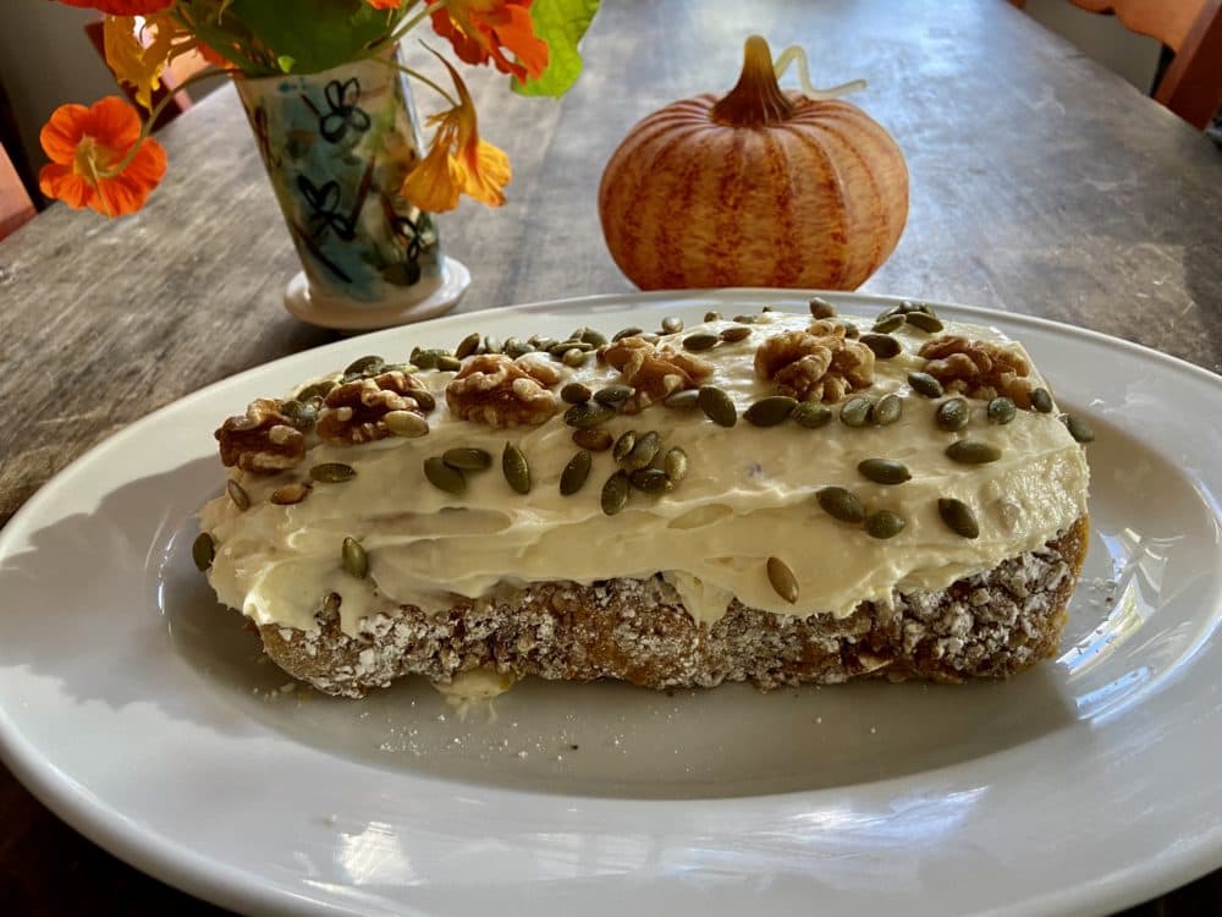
how wide the walnut half at (815,362) is?

2 centimeters.

How long do you think the walnut half at (815,362) is?

3 centimeters.

Which one's nearer, the vase base at (375,312) or the cake crust at (705,651)?

The cake crust.

